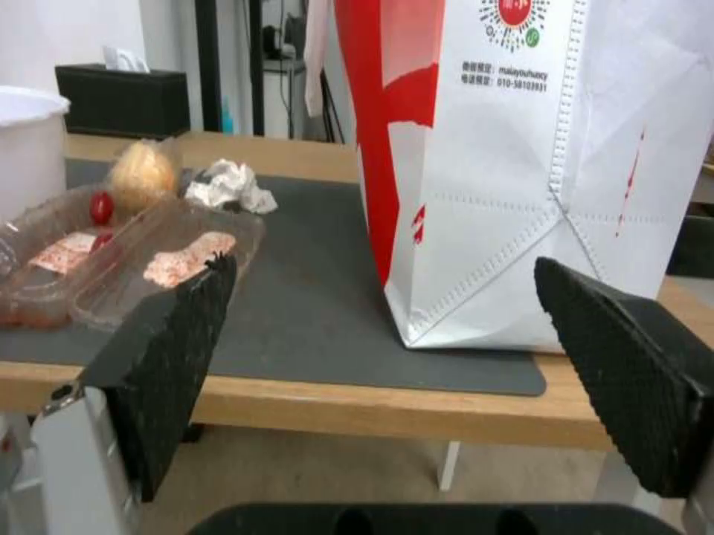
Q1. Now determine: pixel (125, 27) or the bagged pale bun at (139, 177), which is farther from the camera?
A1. pixel (125, 27)

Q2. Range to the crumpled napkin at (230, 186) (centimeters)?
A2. 48 cm

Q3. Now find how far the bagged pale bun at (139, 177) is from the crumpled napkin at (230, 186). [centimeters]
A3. 11 cm

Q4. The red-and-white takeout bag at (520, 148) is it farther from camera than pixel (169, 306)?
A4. yes

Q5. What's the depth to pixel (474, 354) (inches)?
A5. 13 in

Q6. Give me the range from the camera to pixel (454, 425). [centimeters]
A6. 29 cm

